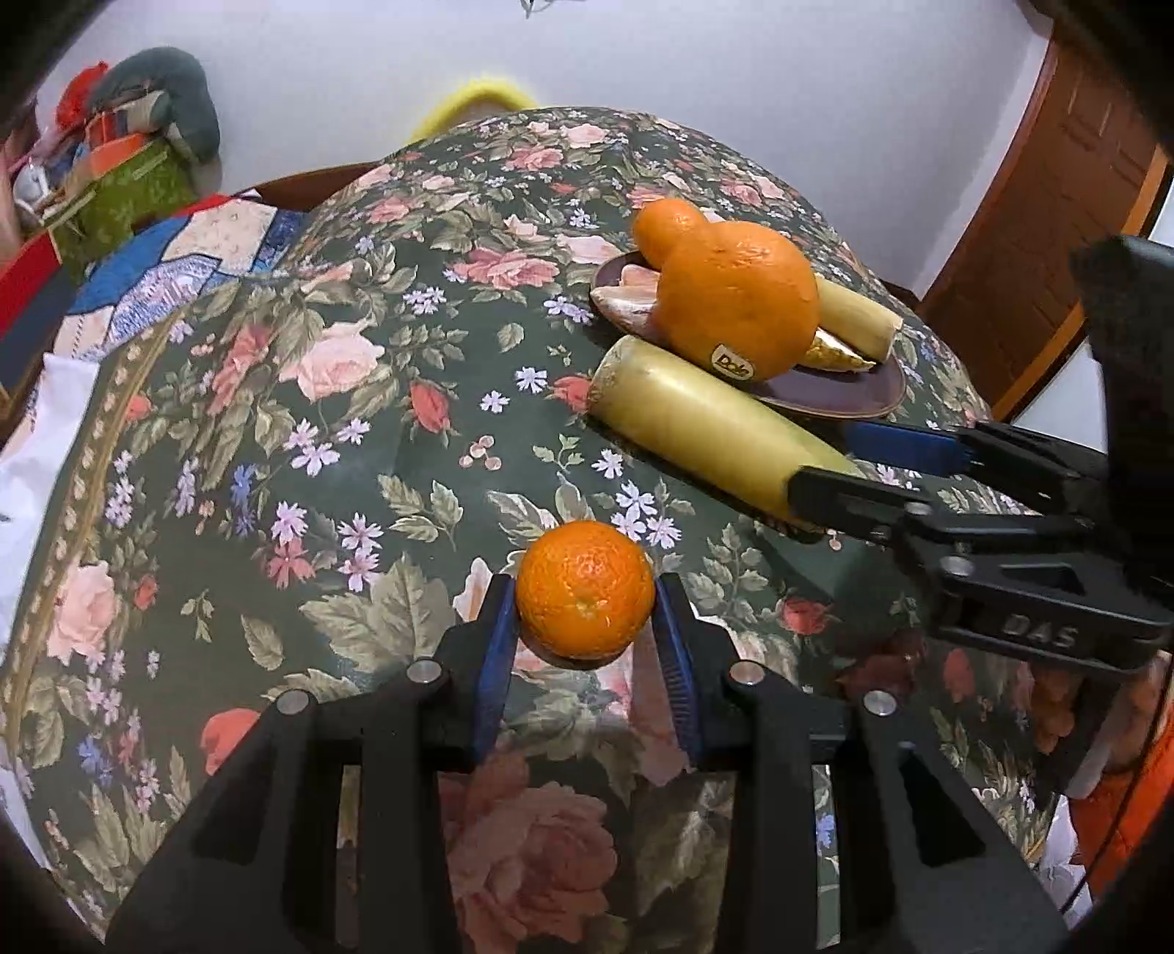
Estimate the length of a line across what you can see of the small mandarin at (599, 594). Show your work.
Physical span ≈ 3.5 cm
Endpoints: (515, 594), (655, 594)
Apparent span = 655 - 515 = 140 px
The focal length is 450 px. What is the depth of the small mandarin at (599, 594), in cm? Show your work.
Distance from the camera = focal length * physical span / apparent span = 450 * 3.5 / 140 = 11.2 cm
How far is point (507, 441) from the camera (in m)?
0.163
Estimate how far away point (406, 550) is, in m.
0.124
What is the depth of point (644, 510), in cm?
16.1
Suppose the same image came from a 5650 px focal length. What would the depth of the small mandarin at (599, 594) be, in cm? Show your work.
Distance from the camera = focal length * physical span / apparent span = 5650 * 3.5 / 140 = 141.2 cm
